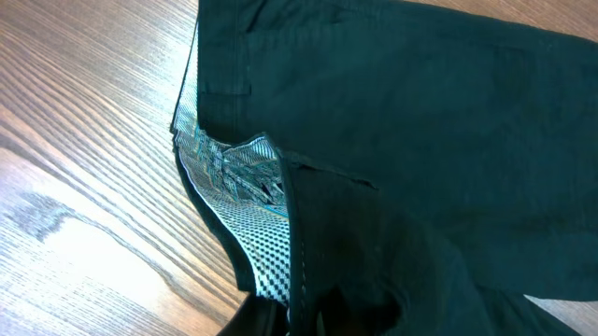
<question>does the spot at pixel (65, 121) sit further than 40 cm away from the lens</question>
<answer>nope</answer>
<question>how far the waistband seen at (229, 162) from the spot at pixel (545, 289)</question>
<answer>35.4 cm</answer>
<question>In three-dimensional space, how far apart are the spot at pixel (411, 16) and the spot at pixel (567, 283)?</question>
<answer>32.9 cm</answer>
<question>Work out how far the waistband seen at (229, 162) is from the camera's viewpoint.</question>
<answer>29.7 cm</answer>
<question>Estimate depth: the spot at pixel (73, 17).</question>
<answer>29.9 cm</answer>
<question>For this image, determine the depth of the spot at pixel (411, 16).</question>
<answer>32.3 cm</answer>
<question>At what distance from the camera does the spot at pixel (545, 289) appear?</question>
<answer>31.6 cm</answer>
